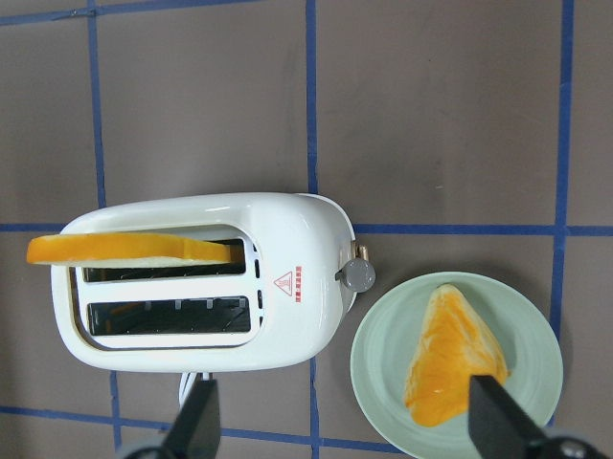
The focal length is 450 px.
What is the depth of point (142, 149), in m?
0.494
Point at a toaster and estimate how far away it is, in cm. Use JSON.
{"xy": [264, 310], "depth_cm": 31.2}
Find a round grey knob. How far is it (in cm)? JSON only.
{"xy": [356, 274], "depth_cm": 31.8}
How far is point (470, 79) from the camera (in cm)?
42.4
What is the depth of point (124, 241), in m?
0.244
